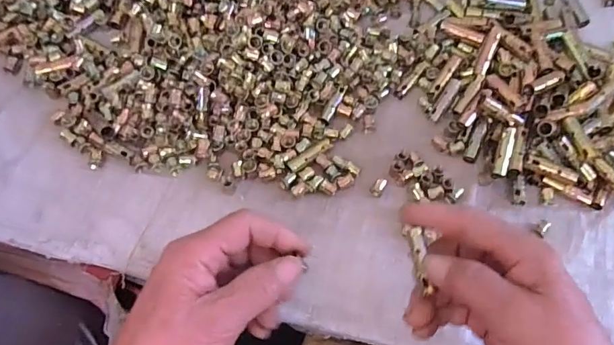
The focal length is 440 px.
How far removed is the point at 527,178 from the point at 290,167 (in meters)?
0.19

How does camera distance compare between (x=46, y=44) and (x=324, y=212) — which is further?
(x=46, y=44)

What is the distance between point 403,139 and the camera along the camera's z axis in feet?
1.23

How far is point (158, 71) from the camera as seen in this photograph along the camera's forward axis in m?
0.39

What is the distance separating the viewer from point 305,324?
30.8 cm

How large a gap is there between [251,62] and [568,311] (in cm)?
29.5

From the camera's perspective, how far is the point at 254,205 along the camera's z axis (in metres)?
0.36

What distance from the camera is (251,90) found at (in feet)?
1.25

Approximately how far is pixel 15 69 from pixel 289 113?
9.78 inches

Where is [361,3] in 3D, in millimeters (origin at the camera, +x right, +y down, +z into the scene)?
(54, -163, 437)

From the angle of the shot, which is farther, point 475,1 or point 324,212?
point 475,1

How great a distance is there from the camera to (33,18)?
43.5 cm

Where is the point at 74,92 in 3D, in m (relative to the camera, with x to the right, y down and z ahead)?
(-0.197, -0.068, 0.399)

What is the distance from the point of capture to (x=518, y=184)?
345 mm

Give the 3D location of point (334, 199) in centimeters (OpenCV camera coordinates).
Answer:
(2.3, 2.2, 35.7)

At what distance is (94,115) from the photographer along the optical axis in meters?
0.38

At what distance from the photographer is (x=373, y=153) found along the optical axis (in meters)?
0.37

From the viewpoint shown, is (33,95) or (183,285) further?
(33,95)

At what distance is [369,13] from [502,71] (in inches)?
5.50

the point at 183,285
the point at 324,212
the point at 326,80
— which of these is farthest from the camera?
the point at 326,80

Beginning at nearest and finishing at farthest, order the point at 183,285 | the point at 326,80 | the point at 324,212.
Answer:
the point at 183,285 < the point at 324,212 < the point at 326,80

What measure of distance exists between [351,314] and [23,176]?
280 millimetres

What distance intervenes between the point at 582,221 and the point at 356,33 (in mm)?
253
